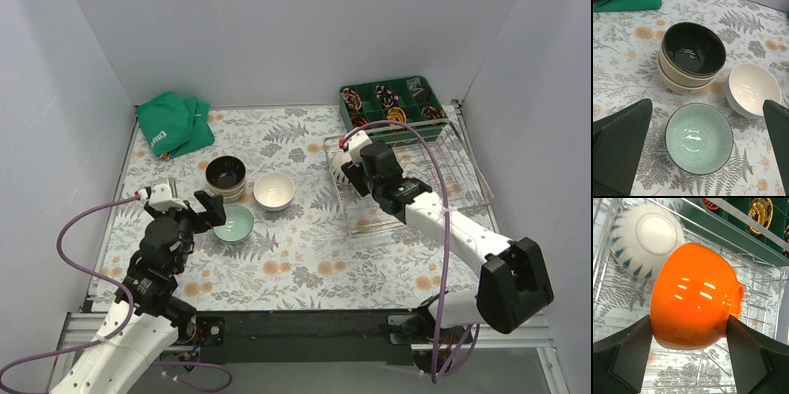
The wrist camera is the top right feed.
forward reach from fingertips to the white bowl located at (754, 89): 6.9 inches.
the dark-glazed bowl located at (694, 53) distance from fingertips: 9.2 inches.
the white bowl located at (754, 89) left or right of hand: Right.
